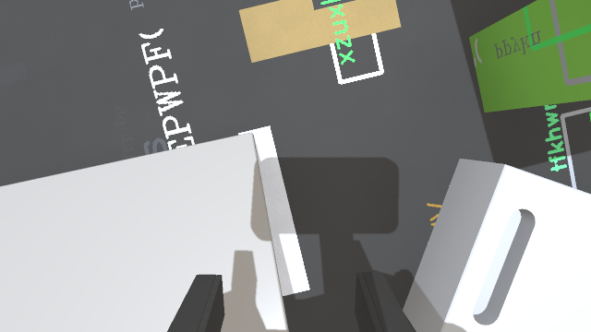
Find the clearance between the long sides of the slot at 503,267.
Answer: 1.0 cm
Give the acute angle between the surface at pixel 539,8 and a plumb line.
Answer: 0°
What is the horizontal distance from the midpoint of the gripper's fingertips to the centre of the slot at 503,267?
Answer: 8.1 cm
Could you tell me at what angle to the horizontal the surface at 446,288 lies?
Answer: 90°
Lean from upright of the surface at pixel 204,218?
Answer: 64°
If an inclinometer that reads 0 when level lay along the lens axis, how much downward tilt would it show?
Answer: 85°
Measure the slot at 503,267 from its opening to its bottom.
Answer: 0.8 cm
